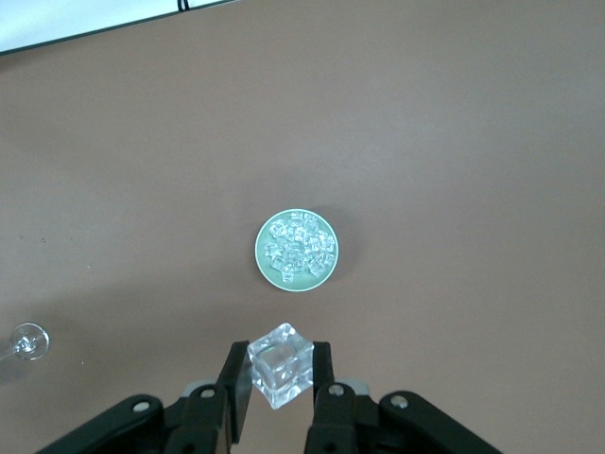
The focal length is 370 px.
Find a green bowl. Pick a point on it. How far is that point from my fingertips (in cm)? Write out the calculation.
Where the fingertips would meet: at (280, 361), depth: about 16.4 cm
Green bowl: at (305, 281), depth: about 61.5 cm
Ahead = object depth - fingertip depth = 61.5 - 16.4 = 45.1 cm
Right of the fingertips: about 1.3 cm
Down from the fingertips: about 2.9 cm
Distance = sqrt(ahead^2 + right^2 + down^2) = sqrt(45.1^2 + 1.3^2 + 2.9^2) = 45.2 cm
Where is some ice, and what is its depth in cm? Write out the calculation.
Position in the image: (280, 355)
Edges: (263, 336), (302, 391)
Span in the image = sqrt((302 - 263)^2 + (391 - 336)^2) = 67 px
Actual span: about 3.0 cm
Distance = focal length * actual span / span in the image = 370 * 3.0 / 67 = 16.6 cm
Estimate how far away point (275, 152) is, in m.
0.63
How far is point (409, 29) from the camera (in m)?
0.61
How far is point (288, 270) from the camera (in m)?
0.62
